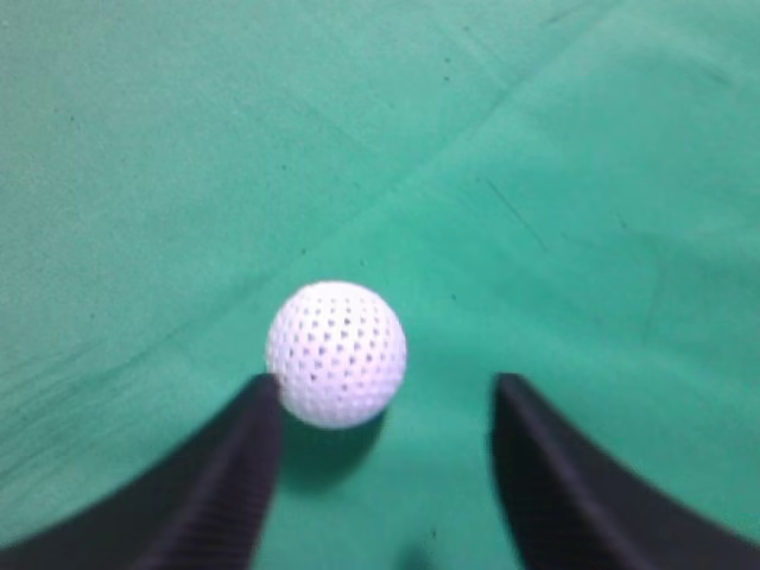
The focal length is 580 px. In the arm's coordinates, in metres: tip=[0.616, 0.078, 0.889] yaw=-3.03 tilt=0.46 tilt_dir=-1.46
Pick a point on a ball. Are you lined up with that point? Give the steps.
Ball: pixel (336, 354)
Going straight down, the gripper lands at: (389, 394)
Gap right in the picture: about -0.014 m
Gap up in the picture: about 0.011 m
Picture right, in the arm's axes = (cos(yaw), sin(yaw)) = (cos(-3.03), sin(-3.03)) = (-0.994, -0.111)
Picture up, in the arm's axes = (-sin(yaw), cos(yaw)) = (0.111, -0.994)
Move = gap right * picture right + gap up * picture up = -0.014 * (-0.994, -0.111) + 0.011 * (0.111, -0.994) = (0.015, -0.009) m
New position = tip + move = (0.616, 0.078) + (0.015, -0.009) = (0.631, 0.069) m
Distance to move = sqrt(0.015^2 + (-0.009)^2) = 0.017 m
Lined up (within 0.02 m)? 0.017 < 0.02, so yes
